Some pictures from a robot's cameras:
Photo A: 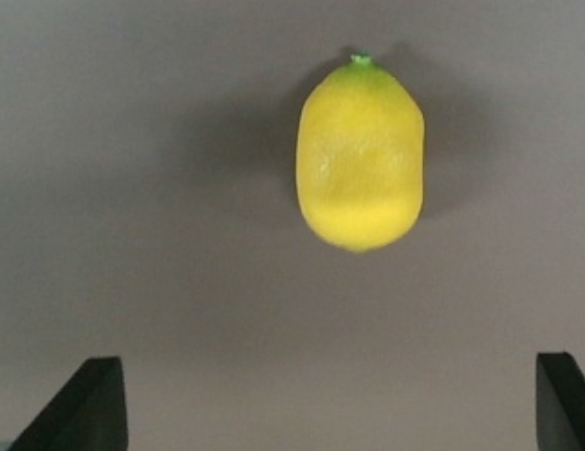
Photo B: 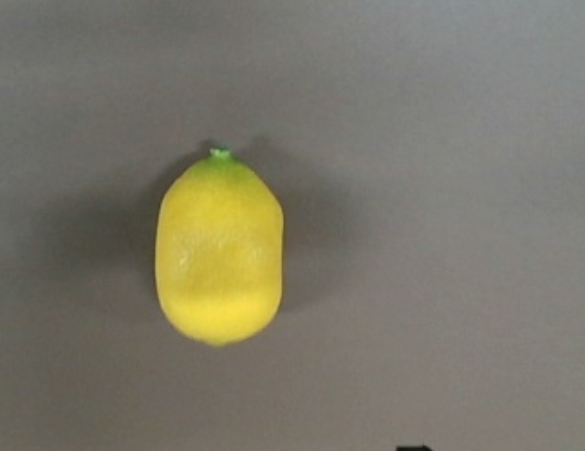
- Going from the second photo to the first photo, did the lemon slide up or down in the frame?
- Up
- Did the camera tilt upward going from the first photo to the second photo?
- Yes
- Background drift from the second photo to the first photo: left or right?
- Right
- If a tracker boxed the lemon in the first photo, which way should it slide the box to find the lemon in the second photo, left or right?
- Left
